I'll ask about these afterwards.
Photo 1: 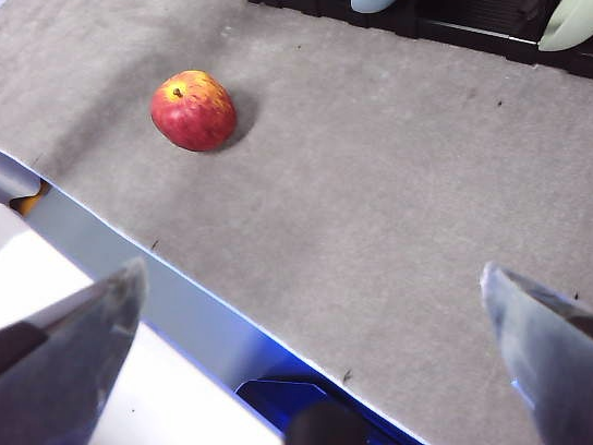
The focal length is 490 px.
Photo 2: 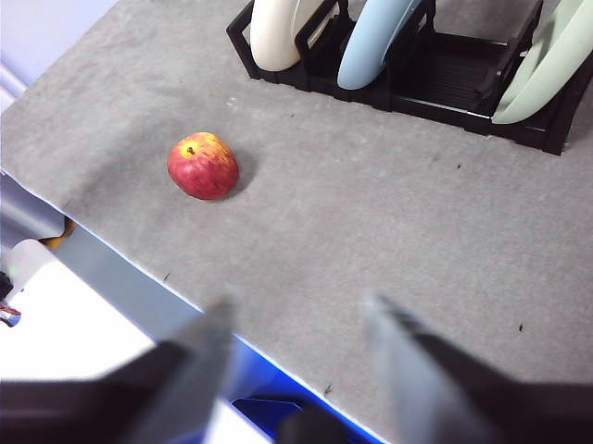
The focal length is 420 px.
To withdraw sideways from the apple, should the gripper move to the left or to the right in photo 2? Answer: Right
